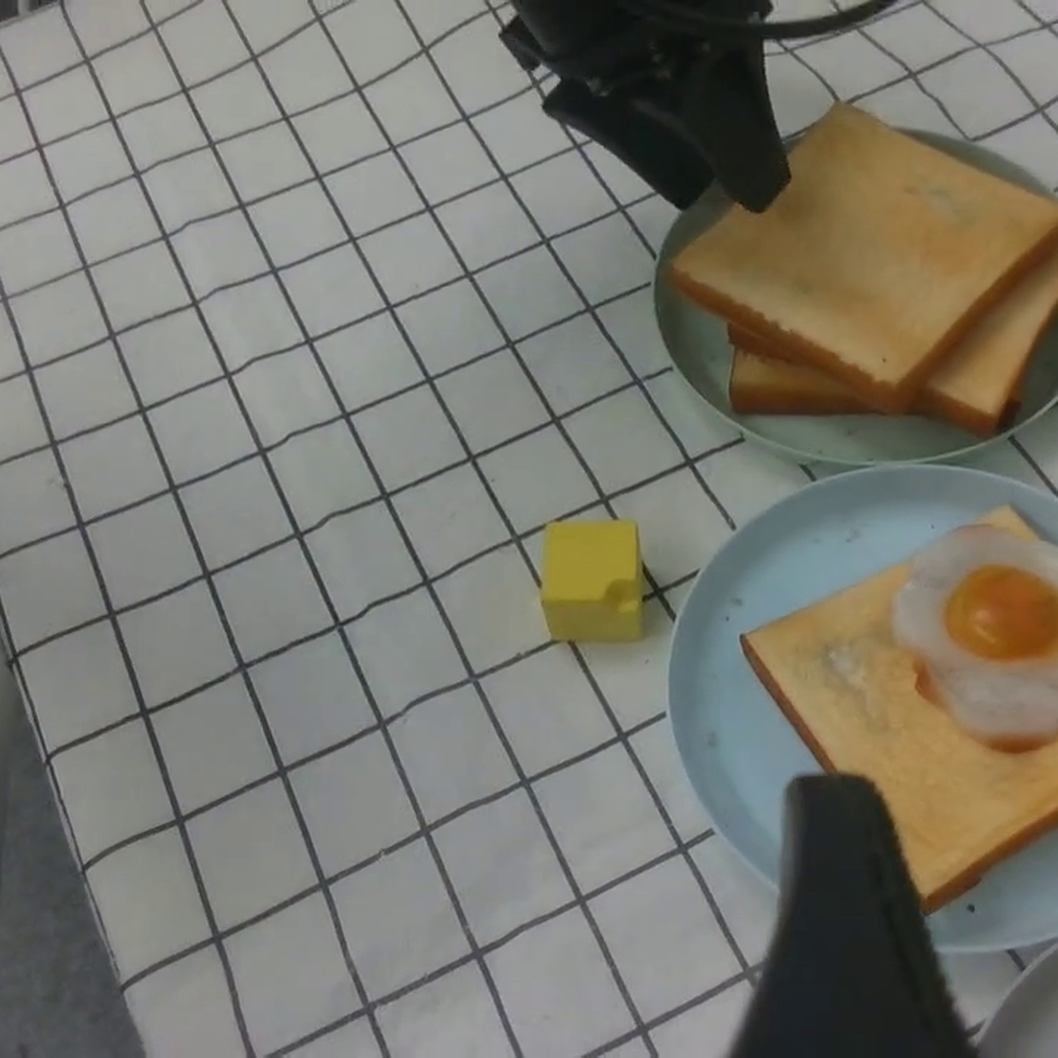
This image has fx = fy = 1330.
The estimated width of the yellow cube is 3.6 cm.
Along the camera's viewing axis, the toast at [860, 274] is 53.0 cm out.
